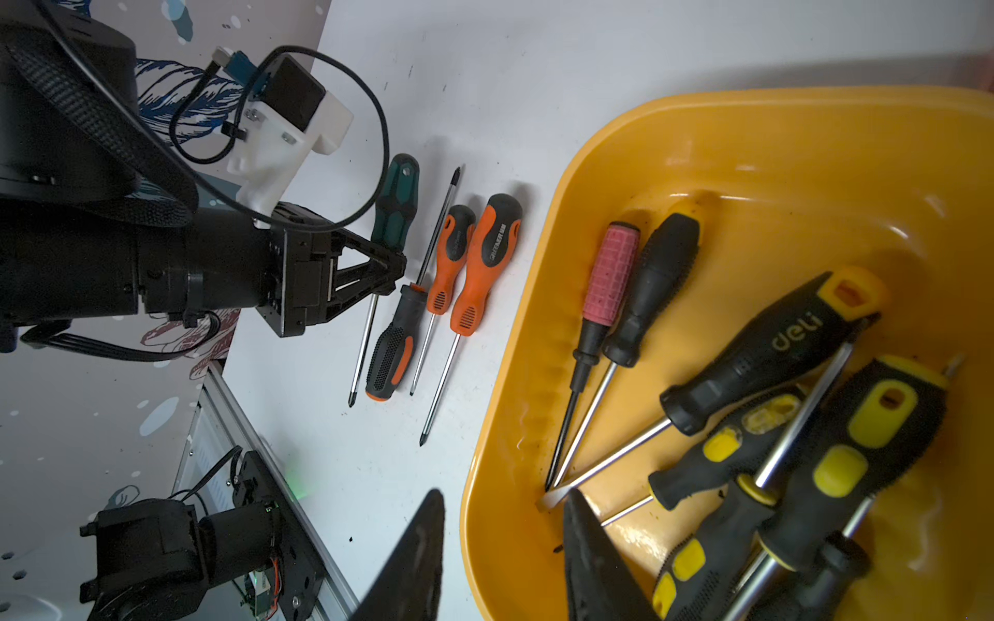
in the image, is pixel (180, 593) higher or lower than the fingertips lower
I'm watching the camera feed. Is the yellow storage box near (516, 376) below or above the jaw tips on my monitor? above
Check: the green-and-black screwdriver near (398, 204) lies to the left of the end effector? yes
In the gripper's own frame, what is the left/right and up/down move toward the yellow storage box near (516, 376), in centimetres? 0.9 centimetres right, 2.3 centimetres down
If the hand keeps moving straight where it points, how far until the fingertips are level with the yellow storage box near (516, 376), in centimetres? roughly 8.5 centimetres
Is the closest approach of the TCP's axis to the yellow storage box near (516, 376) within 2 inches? yes
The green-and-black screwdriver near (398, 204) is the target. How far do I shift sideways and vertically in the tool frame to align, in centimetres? 7.9 centimetres left, 3.4 centimetres up
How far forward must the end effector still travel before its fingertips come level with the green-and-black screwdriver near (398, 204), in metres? roughly 0.212 metres
